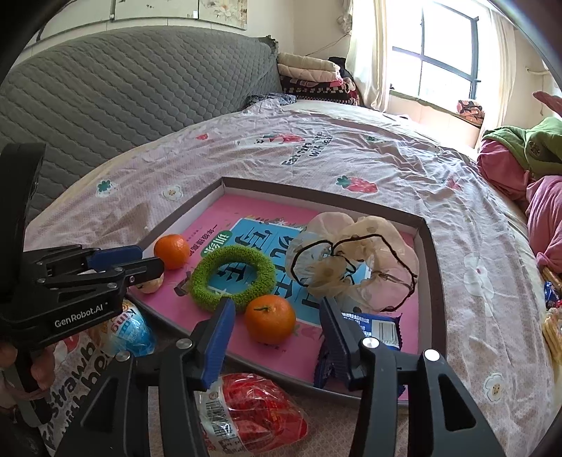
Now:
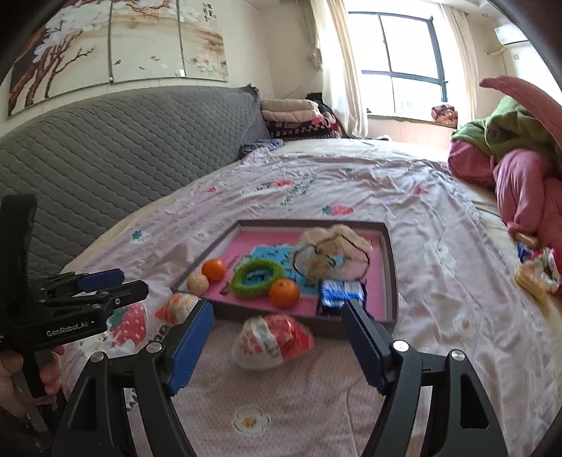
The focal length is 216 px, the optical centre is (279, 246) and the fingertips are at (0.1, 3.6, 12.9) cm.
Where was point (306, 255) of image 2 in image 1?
[315, 254]
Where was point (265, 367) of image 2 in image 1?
out of view
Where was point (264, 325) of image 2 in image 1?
[222, 409]
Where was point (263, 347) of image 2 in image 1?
[219, 446]
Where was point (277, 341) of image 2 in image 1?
[243, 441]
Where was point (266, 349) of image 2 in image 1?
[224, 449]
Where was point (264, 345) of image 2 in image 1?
[220, 444]
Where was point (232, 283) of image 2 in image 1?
[192, 279]
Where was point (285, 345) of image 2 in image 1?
[257, 445]
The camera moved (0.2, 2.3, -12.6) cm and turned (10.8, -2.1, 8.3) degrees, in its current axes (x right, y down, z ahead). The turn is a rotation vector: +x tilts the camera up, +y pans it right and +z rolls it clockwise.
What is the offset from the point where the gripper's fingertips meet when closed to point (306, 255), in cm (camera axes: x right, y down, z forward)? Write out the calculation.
Same point in image 1: (315, 254)
Lens distortion: small
With the camera's turn undone = (315, 254) rotated by (-10.8, 2.1, -8.3) degrees = (328, 290)
Shift in y = 290 − 255 = 35 px
Pixels from centre = 290 − 246 = 44 px
Depth = (focal length × move down − pixels from centre × move ahead) / shift = (216 × 2.3 − 44 × (-12.6)) / 35 = (496.8 − (-554.4)) / 35 = 1051.2 / 35 = 30.0 cm
Right of the camera ≈ 3.9 cm
Down from the camera ≈ 1.3 cm
From the fingertips = (right, down, depth) − fingertips = (3.9, 1.3, 30.0) − (0.1, 3.6, 12.9) = (3.8, -2.3, 17.1) cm
Is that point where the fingertips would close? no
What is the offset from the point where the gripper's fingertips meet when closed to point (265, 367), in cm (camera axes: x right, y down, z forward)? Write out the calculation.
Same point in image 1: out of view, so can't triangulate
Depth by eye ≈ 17.9 cm
Right of the camera ≈ -1.3 cm
Down from the camera ≈ 11.3 cm
From the fingertips = (right, down, depth) − fingertips = (-1.3, 11.3, 17.9) − (0.1, 3.6, 12.9) = (-1.4, 7.7, 5.0) cm
Is that point where the fingertips would close? no
